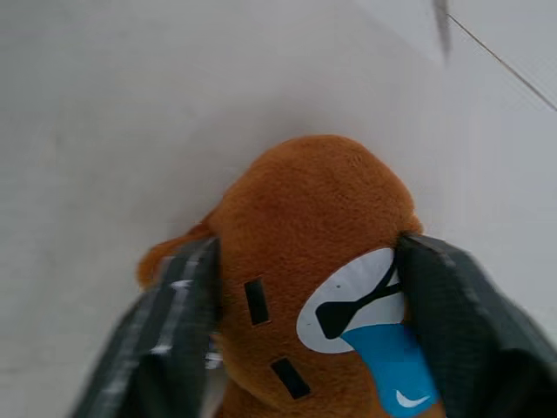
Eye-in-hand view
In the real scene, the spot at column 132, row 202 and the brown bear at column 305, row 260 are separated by 6.0 centimetres, point to point.
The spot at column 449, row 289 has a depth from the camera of 7.2 centimetres.
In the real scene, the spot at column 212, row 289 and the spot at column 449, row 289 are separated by 5.4 centimetres, point to point.
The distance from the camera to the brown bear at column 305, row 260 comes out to 9.1 centimetres.
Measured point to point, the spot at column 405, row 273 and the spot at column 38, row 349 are 10.3 centimetres apart.
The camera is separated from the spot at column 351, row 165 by 9.8 centimetres.
